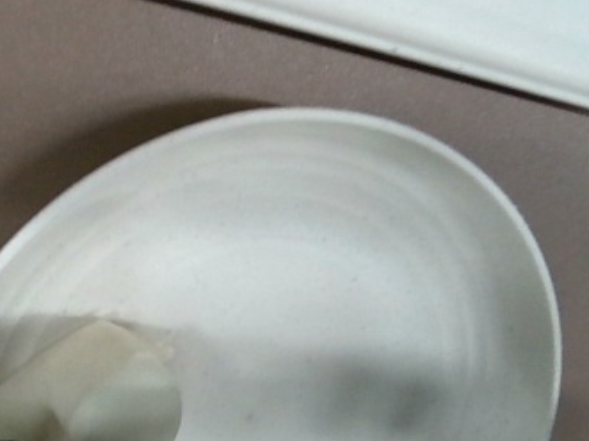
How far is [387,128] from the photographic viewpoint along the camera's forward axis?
0.542 feet

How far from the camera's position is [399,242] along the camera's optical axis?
0.20 meters

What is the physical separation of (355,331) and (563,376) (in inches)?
3.83

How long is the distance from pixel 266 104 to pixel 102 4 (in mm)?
51

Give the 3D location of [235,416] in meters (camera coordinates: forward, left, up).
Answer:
(0.211, 0.018, -0.061)

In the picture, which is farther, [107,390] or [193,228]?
[193,228]

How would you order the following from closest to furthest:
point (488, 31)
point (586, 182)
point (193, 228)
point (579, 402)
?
point (193, 228) < point (488, 31) < point (586, 182) < point (579, 402)

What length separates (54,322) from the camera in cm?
17.4

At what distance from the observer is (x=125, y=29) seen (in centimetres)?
16.9

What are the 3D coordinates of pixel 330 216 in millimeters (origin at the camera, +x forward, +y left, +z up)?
(196, -10, 1)

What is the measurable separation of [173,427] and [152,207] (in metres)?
0.06

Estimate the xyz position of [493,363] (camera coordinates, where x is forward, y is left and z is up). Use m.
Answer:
(0.220, -0.061, -0.044)

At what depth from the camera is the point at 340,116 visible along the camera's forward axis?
161mm

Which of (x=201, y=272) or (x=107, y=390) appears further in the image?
(x=201, y=272)

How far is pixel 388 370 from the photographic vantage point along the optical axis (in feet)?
0.73

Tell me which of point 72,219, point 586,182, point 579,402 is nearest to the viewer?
point 72,219

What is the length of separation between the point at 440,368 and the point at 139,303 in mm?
99

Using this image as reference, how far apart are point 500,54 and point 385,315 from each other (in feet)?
0.28

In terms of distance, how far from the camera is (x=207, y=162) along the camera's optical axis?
17.2 cm

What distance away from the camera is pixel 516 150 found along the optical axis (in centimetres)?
23.0

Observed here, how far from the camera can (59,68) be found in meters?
0.17
